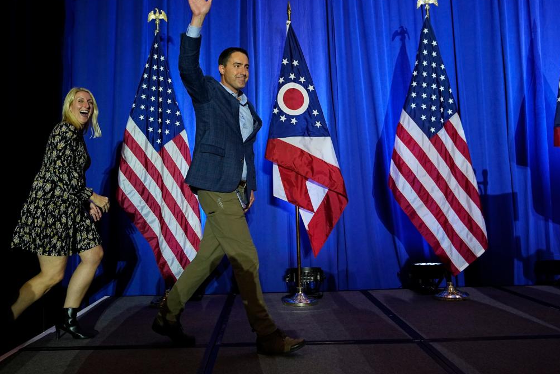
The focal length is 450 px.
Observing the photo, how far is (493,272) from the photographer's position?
432cm

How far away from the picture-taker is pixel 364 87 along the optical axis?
4.39 m

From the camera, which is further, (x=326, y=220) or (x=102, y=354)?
(x=326, y=220)

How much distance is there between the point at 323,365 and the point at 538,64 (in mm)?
3921

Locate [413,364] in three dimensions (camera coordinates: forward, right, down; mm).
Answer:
(2118, 617, 823)

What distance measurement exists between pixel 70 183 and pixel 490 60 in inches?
158

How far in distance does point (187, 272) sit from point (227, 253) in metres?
0.32

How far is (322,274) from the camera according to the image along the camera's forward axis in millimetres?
3956

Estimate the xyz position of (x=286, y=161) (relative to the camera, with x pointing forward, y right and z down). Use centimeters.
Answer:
(364, 5, -21)

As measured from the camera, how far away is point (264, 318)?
87.7 inches

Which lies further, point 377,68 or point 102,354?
point 377,68

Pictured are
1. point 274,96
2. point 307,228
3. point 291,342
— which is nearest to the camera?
point 291,342

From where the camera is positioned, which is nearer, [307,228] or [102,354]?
[102,354]

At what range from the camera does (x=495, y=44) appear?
4.45m

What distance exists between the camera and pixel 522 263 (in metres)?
4.34

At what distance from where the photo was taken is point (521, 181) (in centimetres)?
441

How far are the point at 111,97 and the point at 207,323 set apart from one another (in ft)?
8.14

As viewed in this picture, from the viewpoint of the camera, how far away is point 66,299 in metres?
2.75

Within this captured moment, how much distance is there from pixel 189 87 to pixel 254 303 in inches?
43.5

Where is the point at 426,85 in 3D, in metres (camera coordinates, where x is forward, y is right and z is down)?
(3.88, 1.27, -0.88)

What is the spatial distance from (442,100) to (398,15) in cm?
121

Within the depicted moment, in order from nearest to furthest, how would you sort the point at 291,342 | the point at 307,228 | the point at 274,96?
the point at 291,342 < the point at 307,228 < the point at 274,96

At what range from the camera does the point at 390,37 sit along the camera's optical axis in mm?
4482
